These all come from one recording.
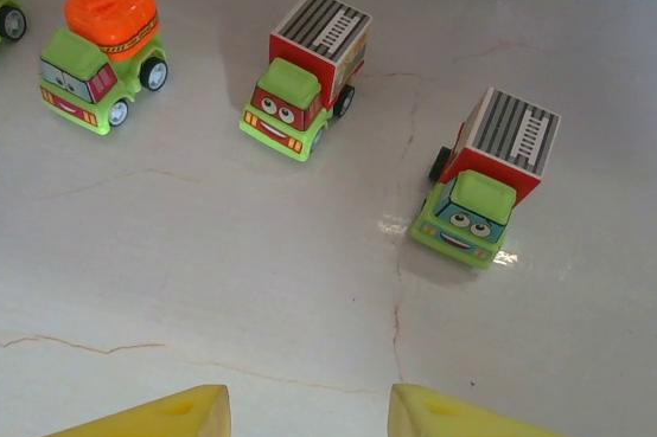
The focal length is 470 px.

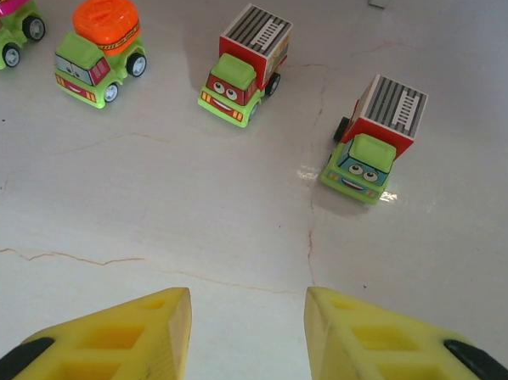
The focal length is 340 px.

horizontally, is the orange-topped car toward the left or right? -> Left
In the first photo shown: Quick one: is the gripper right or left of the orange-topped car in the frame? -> Right
